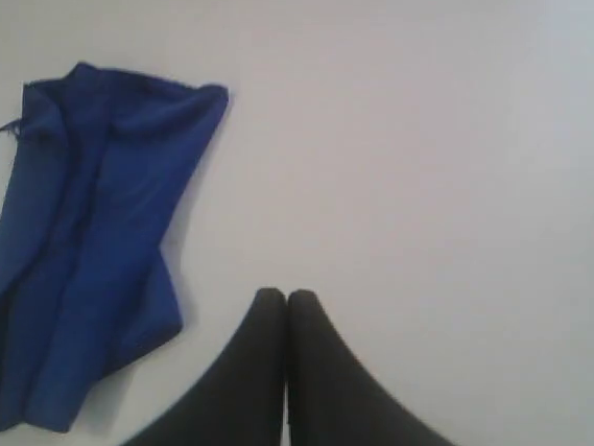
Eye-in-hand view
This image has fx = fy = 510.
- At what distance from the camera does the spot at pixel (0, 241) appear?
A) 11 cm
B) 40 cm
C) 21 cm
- B) 40 cm
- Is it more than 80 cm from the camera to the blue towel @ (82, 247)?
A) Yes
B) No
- B) No
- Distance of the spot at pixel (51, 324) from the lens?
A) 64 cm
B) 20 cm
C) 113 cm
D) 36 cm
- D) 36 cm
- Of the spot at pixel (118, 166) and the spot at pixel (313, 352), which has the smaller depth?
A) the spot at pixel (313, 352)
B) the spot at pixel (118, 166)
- A) the spot at pixel (313, 352)
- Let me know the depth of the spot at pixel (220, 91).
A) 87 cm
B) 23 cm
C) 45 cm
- C) 45 cm
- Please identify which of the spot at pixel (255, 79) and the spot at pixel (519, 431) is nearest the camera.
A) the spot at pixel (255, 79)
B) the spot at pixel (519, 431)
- B) the spot at pixel (519, 431)
